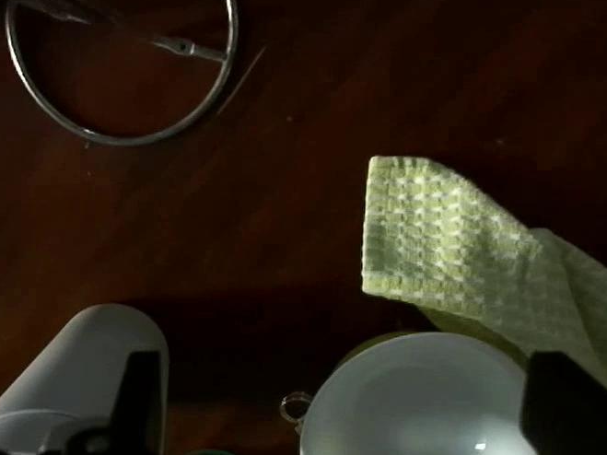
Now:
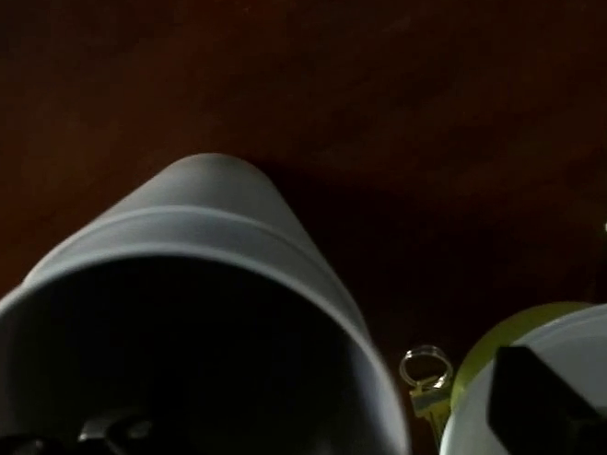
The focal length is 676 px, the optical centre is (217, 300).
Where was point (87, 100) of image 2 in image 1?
[1, 294]
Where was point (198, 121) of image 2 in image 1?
[79, 286]
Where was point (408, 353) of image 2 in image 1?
[283, 400]
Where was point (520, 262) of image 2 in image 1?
[339, 316]
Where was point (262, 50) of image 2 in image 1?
[106, 229]
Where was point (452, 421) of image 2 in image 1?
[302, 451]
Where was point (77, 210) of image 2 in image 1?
[18, 367]
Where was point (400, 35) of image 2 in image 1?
[194, 193]
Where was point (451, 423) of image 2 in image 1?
[302, 452]
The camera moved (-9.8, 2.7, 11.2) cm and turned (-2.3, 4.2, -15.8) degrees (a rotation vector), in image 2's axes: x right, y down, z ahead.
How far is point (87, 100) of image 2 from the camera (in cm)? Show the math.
In image 1: (1, 294)
Lens distortion: small
Corrected for the turn = (1, 294) rotated by (2.3, -4.2, 15.8) degrees = (-41, 199)
Parallax in x = -41 - 87 = -128 px
Pixels from centre = -41 - 217 = -258 px
Depth = (focal length * move right - pixels from centre * move ahead) / parallax = (676 * (-9.8) - (-258) * 11.2) / (-128) = (-6624.8 - (-2889.6)) / (-128) = -3735.2 / (-128) = 29.2 cm
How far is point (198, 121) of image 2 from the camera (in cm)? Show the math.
In image 1: (79, 286)
Lens distortion: small
Corrected for the turn = (79, 286) rotated by (2.3, -4.2, 15.8) degrees = (40, 214)
Parallax in x = 40 - 198 = -158 px
Pixels from centre = 40 - 217 = -177 px
Depth = (focal length * move right - pixels from centre * move ahead) / parallax = (676 * (-9.8) - (-177) * 11.2) / (-158) = (-6624.8 - (-1982.4)) / (-158) = -4642.4 / (-158) = 29.4 cm
